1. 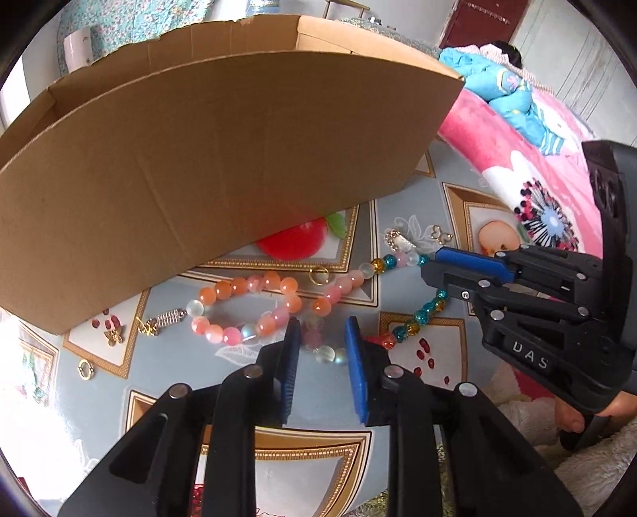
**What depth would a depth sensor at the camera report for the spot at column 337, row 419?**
Depth: 10.9cm.

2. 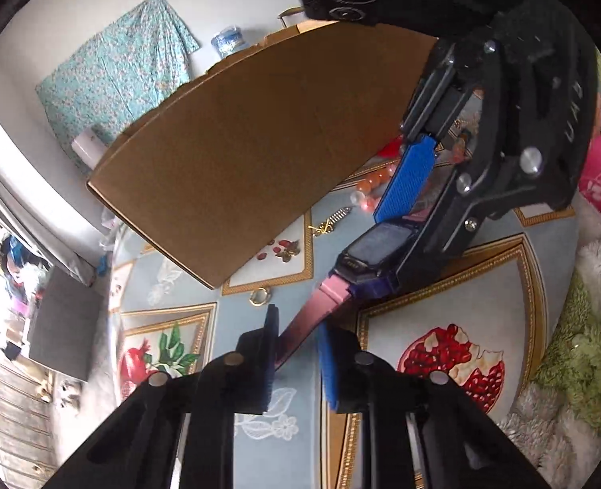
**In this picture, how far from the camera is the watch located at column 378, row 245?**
Close to 11.5cm.

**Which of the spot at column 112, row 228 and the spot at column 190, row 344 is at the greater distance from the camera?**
I think the spot at column 112, row 228.

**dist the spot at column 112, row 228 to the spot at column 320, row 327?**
Straight line: 166.7cm.

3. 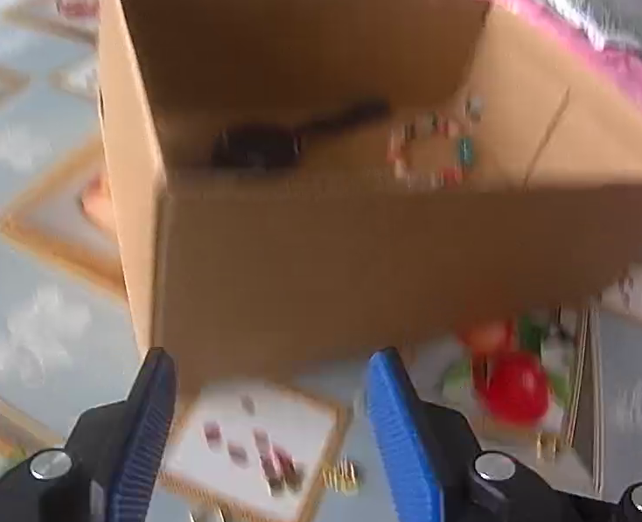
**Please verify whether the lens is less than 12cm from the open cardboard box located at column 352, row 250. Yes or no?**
no

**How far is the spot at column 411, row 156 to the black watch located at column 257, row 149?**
My estimate is 12.3cm.

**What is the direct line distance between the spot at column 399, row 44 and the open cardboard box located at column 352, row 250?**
~26.4cm

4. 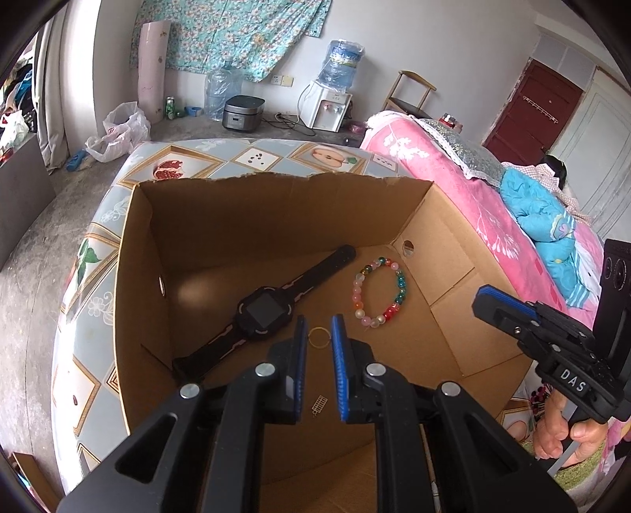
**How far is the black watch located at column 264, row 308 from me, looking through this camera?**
21.0cm or so.

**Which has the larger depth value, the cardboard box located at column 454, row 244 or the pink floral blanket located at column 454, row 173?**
Looks like the pink floral blanket.

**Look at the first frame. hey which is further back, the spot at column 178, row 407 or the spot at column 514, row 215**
The spot at column 514, row 215 is the farther one.

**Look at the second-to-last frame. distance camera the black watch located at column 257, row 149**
About 31.5cm.

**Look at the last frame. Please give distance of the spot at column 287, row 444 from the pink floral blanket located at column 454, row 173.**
About 64.9cm.

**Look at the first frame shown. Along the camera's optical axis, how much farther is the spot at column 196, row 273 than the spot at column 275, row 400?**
by 6.7cm

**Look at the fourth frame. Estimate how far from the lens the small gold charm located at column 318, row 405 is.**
About 18.3cm.

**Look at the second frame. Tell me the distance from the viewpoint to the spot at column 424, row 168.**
Roughly 11.7cm.

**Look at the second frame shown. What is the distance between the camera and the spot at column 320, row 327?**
The spot at column 320, row 327 sits about 10.2cm away.

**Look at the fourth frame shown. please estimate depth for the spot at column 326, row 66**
The depth is 128.3cm.

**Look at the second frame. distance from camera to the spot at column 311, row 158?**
Its depth is about 15.3cm.

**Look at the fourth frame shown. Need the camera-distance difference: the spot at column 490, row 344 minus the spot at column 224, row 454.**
15.8cm more distance.

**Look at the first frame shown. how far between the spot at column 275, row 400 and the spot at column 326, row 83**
Around 10.8cm, point to point.

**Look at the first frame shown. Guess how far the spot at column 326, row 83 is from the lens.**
Estimated at 7.0cm.

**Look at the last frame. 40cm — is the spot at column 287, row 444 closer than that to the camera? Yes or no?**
yes

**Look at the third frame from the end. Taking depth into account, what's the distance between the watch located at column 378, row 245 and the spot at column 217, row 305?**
I get 11.2cm.

